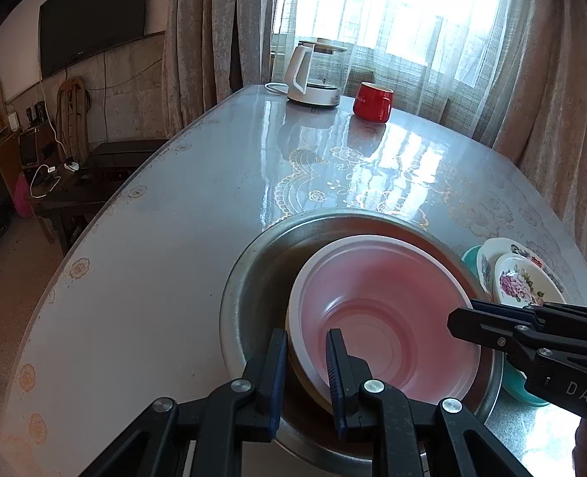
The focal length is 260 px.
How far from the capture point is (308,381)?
0.099 m

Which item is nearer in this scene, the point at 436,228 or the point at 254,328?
the point at 254,328

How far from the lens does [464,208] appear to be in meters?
0.335

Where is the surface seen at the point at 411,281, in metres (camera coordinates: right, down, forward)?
(0.080, 0.028, 0.161)

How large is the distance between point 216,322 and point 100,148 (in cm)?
160.3

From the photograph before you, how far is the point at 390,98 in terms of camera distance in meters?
0.507

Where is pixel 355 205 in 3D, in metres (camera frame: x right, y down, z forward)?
(0.070, -0.038, 0.290)

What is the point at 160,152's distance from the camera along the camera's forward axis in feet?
1.145

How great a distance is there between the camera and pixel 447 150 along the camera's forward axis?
0.526 meters

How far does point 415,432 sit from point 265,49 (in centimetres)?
113.5

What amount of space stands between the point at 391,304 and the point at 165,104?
4.288 ft

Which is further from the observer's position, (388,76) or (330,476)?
(388,76)

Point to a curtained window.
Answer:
[391,25]

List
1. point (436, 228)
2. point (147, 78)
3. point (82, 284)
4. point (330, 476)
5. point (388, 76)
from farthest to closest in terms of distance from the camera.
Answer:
1. point (147, 78)
2. point (388, 76)
3. point (436, 228)
4. point (82, 284)
5. point (330, 476)

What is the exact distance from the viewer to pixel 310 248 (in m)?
0.174

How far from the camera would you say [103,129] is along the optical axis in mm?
1151

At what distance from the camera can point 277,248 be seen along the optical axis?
0.529 ft

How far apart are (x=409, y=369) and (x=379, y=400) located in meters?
0.102
